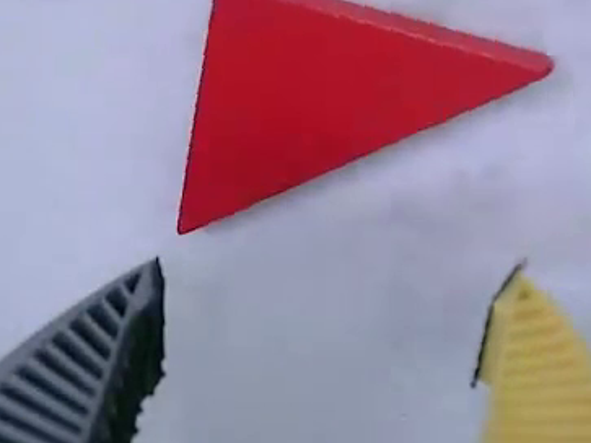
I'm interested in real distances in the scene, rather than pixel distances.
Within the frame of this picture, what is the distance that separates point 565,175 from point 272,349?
0.315 feet

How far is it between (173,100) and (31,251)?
0.251 ft

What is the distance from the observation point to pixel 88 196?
202mm

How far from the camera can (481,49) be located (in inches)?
5.72

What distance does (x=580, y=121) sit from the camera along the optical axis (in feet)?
0.525

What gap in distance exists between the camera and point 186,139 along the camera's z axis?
0.184 metres

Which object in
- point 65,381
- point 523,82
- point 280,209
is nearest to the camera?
point 65,381

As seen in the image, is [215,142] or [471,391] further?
[471,391]

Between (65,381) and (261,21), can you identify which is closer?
(65,381)

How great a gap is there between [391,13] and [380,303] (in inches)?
3.20

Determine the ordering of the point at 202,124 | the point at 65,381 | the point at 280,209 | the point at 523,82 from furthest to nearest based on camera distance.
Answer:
the point at 280,209
the point at 202,124
the point at 523,82
the point at 65,381

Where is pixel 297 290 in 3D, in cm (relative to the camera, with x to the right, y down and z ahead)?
(0.0, 1.9, 20.5)

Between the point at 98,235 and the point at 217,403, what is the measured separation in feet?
0.227

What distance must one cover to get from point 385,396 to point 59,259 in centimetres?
10.4

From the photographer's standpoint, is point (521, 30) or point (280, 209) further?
point (280, 209)

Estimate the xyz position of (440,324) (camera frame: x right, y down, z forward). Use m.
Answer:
(0.037, 0.026, 0.200)

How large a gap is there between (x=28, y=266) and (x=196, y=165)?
0.269ft

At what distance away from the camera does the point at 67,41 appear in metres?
0.175

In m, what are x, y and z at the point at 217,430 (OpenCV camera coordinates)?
(-0.026, 0.069, 0.248)

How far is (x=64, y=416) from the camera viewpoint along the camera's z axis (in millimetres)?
89

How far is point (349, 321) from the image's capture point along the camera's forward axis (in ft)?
0.678

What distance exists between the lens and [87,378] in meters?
0.095

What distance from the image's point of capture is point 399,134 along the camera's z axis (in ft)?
0.515
